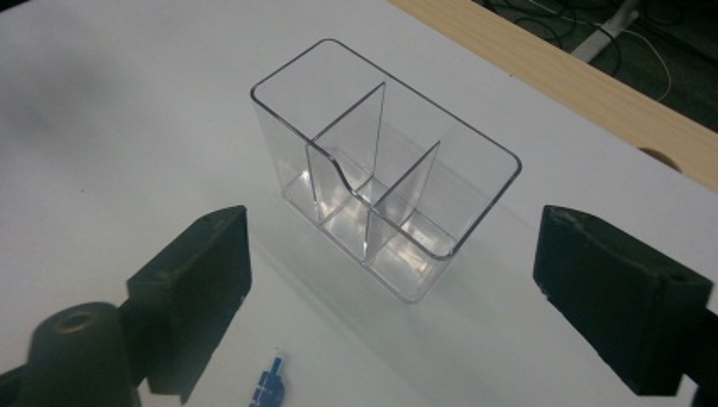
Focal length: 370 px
Find the depth of point column 92, row 122. Report lengths in mm. 305
Hey, which is nearer the camera, point column 497, row 360 or point column 564, row 38? point column 497, row 360
What's the depth to point column 656, row 363 in mm? 65
Find the distance between point column 138, row 29 and the camera. Report lengths in mm. 362
